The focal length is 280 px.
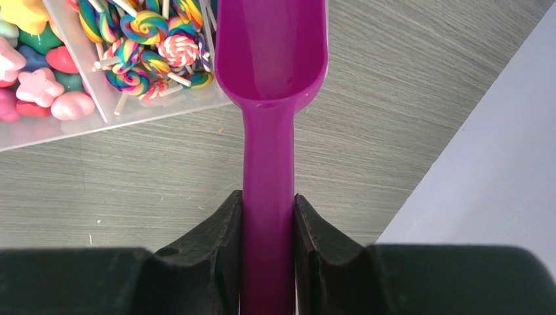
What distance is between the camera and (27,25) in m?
0.152

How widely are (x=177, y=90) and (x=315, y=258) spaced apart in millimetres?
170

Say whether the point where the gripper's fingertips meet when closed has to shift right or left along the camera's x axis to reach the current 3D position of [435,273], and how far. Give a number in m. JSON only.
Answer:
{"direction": "right", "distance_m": 0.021}

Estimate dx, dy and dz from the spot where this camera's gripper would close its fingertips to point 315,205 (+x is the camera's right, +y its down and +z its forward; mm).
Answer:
(54, 37, 203)

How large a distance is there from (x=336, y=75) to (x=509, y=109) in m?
0.222

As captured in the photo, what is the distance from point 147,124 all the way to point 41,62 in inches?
3.12

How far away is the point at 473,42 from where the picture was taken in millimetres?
284

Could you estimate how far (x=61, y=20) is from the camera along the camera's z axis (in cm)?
14.1

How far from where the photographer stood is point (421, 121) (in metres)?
0.326

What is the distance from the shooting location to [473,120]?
0.346 m

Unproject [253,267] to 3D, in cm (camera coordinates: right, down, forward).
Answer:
(-0.8, 4.1, 11.0)

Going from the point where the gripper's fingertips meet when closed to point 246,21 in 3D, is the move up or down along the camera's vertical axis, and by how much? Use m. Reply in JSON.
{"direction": "up", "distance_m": 0.076}

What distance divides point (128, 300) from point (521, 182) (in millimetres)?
394

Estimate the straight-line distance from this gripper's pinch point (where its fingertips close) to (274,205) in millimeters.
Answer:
37

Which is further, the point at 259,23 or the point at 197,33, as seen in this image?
the point at 197,33

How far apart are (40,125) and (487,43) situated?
1.315ft

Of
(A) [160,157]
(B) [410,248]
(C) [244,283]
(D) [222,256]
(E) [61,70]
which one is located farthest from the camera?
(A) [160,157]

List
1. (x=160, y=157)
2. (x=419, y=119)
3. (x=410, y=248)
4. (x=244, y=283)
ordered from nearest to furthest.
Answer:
1. (x=410, y=248)
2. (x=244, y=283)
3. (x=160, y=157)
4. (x=419, y=119)

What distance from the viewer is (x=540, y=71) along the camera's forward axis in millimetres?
300

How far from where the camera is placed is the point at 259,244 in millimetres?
111

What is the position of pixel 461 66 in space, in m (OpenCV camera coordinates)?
(0.198, -0.100, 0.298)

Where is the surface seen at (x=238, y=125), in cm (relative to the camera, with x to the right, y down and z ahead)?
(-3.3, -3.2, 25.9)

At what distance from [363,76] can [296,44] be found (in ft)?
0.564

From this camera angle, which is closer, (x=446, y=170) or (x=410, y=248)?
(x=410, y=248)

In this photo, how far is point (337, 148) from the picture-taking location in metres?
0.310

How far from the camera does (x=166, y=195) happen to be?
0.911 feet
